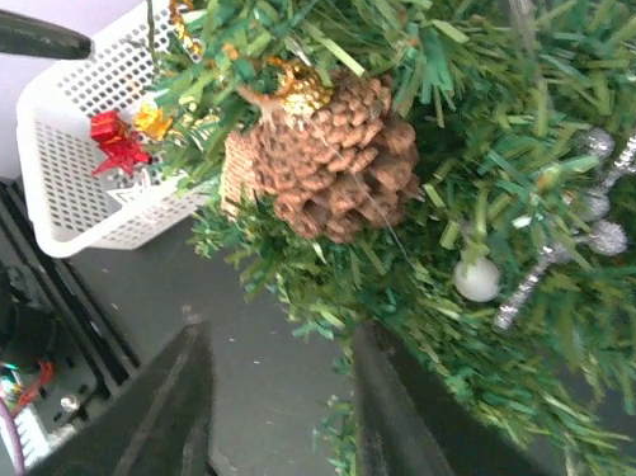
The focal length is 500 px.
Going to the silver glitter bead ornament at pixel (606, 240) after the pine cone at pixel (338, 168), would the gripper head right or left? Answer: right
Reading the photo row by row from the top, which of the pine cone or the silver glitter bead ornament would you reach first? Answer: the pine cone
From the camera's view, which of left or right makes the statement 'the silver glitter bead ornament lies to the ___ of the pine cone' true? Answer: right
If the left arm grips the pine cone across its width and the right arm grips the silver glitter bead ornament the same way, which arm's gripper is open narrower, right arm or left arm? Answer: right arm
Scanned at equal distance, which of the pine cone or the silver glitter bead ornament would fill more pixels of a time-of-flight sensor's image? Answer: the pine cone
